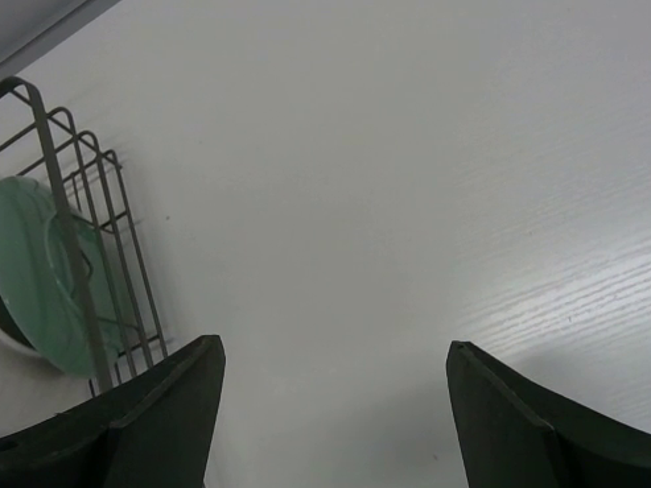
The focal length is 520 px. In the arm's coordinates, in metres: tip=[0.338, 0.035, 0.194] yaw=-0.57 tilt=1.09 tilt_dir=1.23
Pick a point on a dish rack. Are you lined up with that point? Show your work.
Dish rack: pixel (83, 172)
Going straight down, the gripper lands at: (461, 365)
Gap right in the image: about -0.260 m
Gap up in the image: about 0.147 m
Image right, in the arm's axes = (cos(yaw), sin(yaw)) = (cos(-0.57), sin(-0.57)) = (0.842, -0.540)
Image up, in the arm's axes = (-sin(yaw), cos(yaw)) = (0.540, 0.842)
Move = gap right * image right + gap up * image up = -0.260 * (0.842, -0.540) + 0.147 * (0.540, 0.842) = (-0.140, 0.264) m
Target = tip + move = (0.338, 0.035) + (-0.140, 0.264) = (0.198, 0.299) m
Length of the move = sqrt((-0.140)^2 + 0.264^2) = 0.299 m
Lined up (within 0.02 m)? 0.299 >= 0.02, so no
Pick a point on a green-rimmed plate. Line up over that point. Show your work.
Green-rimmed plate: pixel (21, 231)
Going straight down, the gripper lands at: (461, 365)
Gap right in the image: about -0.250 m
Gap up in the image: about 0.086 m
Image right, in the arm's axes = (cos(yaw), sin(yaw)) = (cos(-0.57), sin(-0.57)) = (0.842, -0.540)
Image up, in the arm's axes = (-sin(yaw), cos(yaw)) = (0.540, 0.842)
Move = gap right * image right + gap up * image up = -0.250 * (0.842, -0.540) + 0.086 * (0.540, 0.842) = (-0.164, 0.207) m
Target = tip + move = (0.338, 0.035) + (-0.164, 0.207) = (0.174, 0.242) m
Length of the move = sqrt((-0.164)^2 + 0.207^2) = 0.264 m
Already lined up (within 0.02 m)? 0.264 >= 0.02, so no
